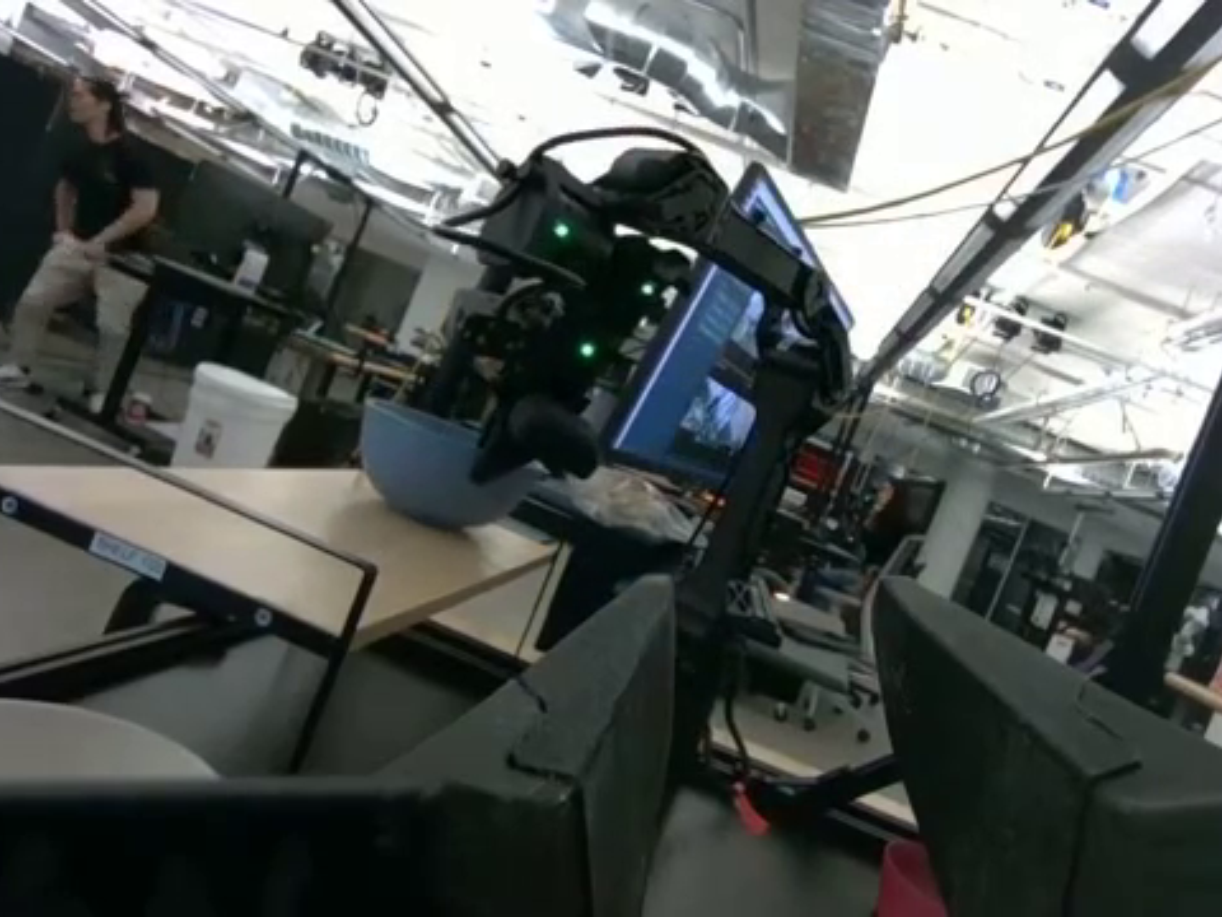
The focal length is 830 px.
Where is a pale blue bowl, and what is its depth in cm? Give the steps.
Pixel: (416, 444)
Edges: (361, 442), (515, 504)
Apparent span = sqrt((515 - 361)^2 + (504 - 442)^2) = 166 px
Real span: about 12.5 cm
Distance = focal length * real span / apparent span = 830 * 12.5 / 166 = 62.5 cm
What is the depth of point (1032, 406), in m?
4.652
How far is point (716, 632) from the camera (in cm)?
74.7
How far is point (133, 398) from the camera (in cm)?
379.7
